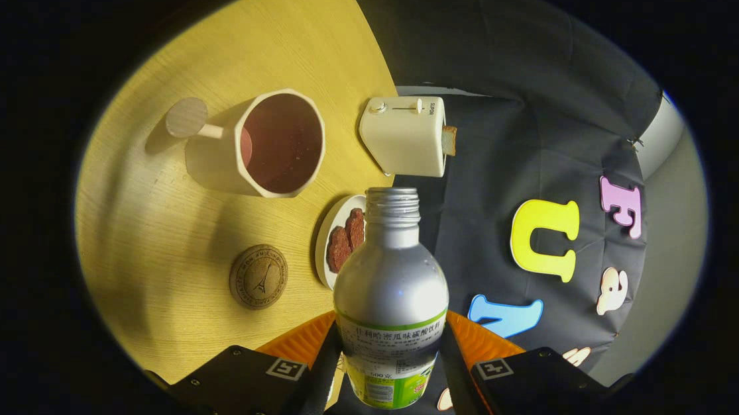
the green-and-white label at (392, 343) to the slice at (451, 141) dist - 45cm
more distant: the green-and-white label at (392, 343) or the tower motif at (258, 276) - the tower motif
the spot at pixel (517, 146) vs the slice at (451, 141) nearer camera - the slice at (451, 141)
